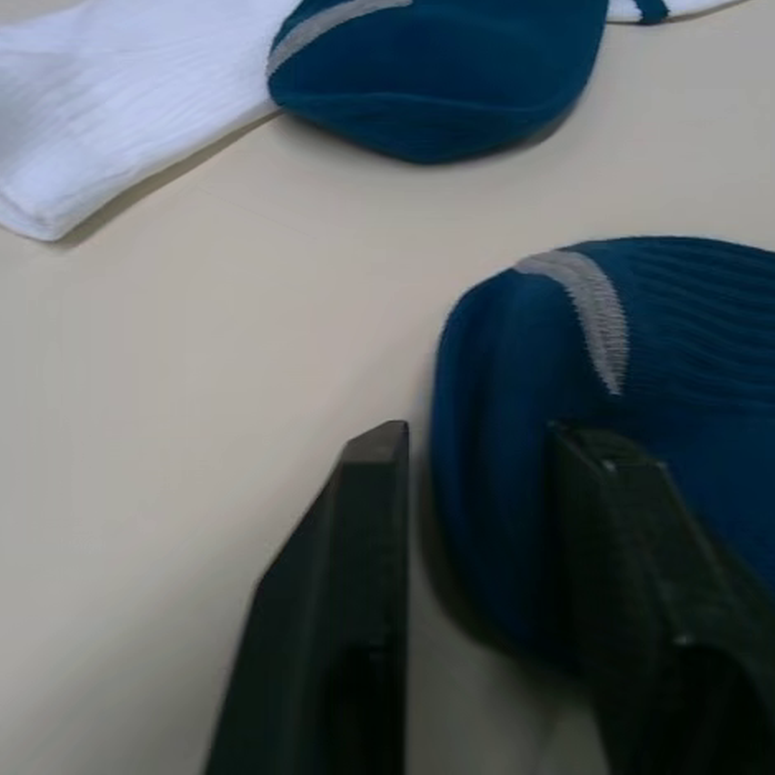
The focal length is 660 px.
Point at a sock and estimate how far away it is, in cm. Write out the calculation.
Location: (427, 73)
Endpoints: (269, 73), (589, 73)
Size in pixels = 589 - 269 = 320 px
Actual size: about 7.8 cm
Depth = focal length * actual size / size in pixels = 660 * 7.8 / 320 = 16.1 cm
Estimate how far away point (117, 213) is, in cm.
13.9
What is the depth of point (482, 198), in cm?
14.1
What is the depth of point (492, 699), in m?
0.09
